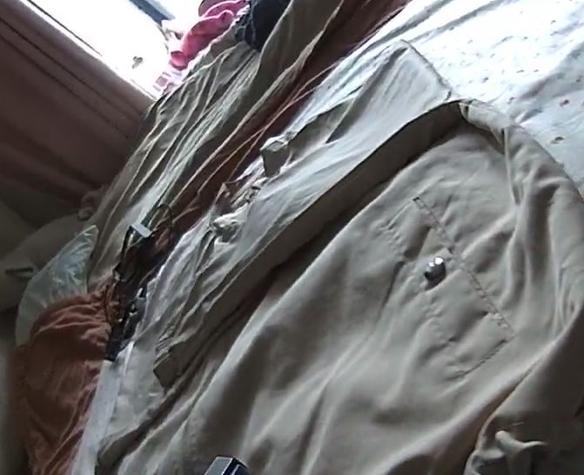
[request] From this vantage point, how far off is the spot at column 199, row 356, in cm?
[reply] 54.1 cm
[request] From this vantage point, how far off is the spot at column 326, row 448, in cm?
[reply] 26.5 cm
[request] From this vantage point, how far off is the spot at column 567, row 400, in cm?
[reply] 16.5 cm
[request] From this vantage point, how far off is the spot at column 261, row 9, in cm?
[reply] 124.5 cm
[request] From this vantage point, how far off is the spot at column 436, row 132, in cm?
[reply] 41.2 cm
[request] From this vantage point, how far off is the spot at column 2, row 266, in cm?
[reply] 150.7 cm
